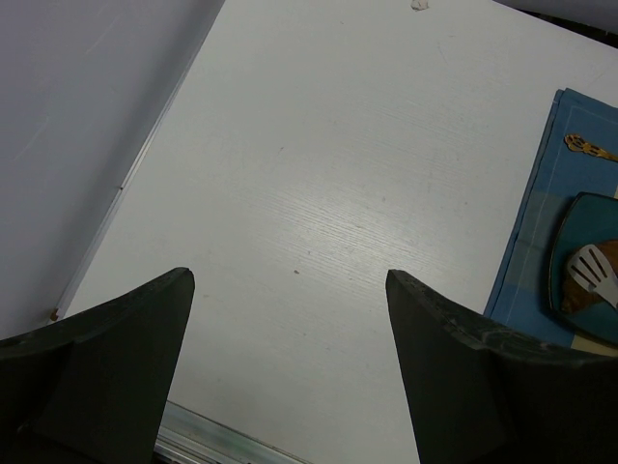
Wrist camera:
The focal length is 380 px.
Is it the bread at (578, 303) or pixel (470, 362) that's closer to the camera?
Pixel (470, 362)
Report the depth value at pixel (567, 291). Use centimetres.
46.7 centimetres
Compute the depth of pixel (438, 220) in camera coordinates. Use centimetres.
50.8 centimetres
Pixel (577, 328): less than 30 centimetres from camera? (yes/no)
No
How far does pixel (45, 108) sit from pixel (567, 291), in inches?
24.7 inches
